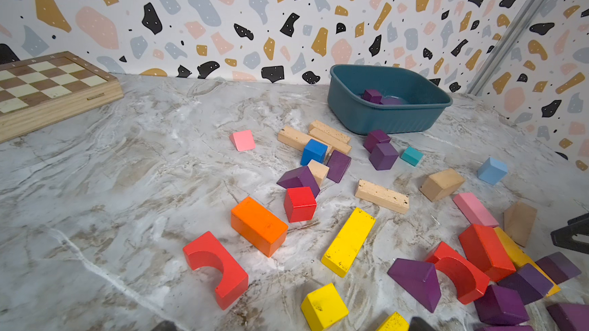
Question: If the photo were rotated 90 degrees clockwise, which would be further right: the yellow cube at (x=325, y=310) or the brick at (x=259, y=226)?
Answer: the brick

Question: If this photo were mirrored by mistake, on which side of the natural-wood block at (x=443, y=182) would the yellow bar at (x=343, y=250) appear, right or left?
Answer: right

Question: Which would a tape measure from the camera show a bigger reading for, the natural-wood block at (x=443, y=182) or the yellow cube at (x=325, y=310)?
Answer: the natural-wood block

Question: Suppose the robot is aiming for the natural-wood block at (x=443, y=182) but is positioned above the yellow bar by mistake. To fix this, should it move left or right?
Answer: right

